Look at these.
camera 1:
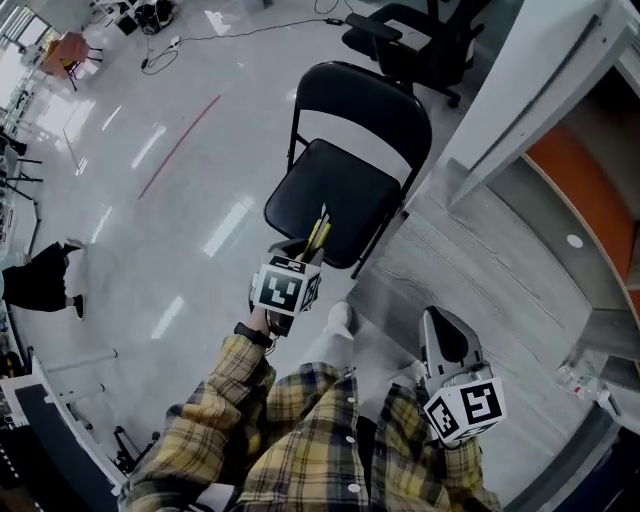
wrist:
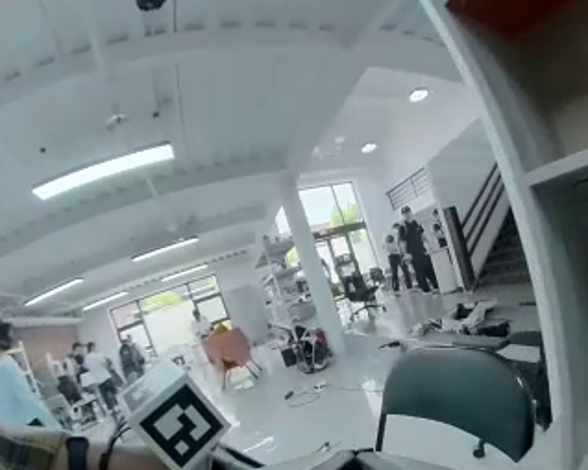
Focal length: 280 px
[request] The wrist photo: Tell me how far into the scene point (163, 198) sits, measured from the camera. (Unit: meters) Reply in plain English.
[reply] Looks like 3.64 m.
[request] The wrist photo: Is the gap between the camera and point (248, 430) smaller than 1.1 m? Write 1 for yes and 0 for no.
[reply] 0
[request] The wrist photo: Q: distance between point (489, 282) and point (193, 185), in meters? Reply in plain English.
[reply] Around 4.18 m.
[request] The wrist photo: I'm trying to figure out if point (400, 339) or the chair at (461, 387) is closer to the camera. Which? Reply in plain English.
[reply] The closer one is the chair at (461, 387).
